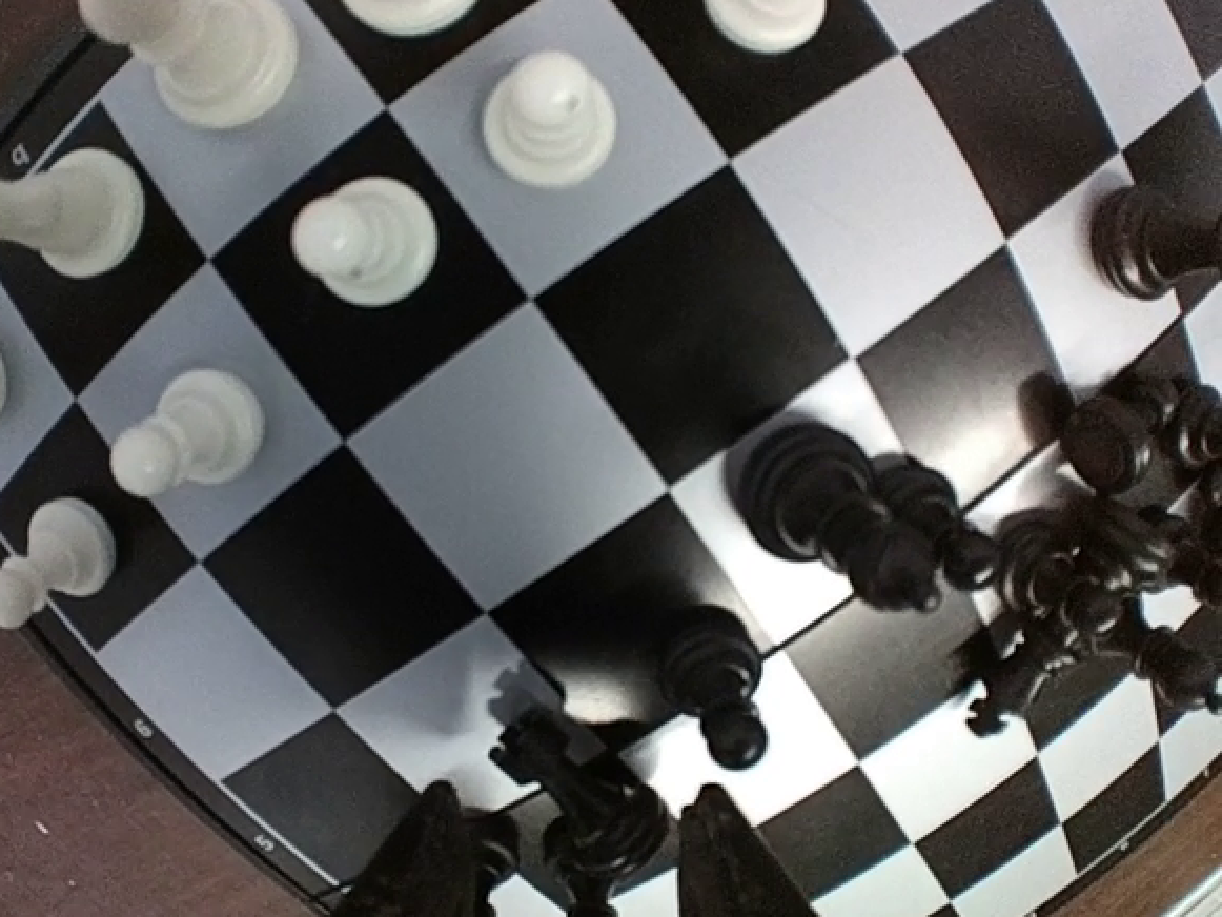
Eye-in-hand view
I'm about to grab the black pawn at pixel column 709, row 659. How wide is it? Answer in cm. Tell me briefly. Roughly 1.3cm.
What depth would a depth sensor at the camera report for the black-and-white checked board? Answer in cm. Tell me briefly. Approximately 8.8cm.
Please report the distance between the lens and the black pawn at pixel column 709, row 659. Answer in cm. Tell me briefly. Looks like 9.5cm.
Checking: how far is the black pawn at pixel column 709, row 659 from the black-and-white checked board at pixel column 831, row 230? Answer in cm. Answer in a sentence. The distance is about 6.1cm.
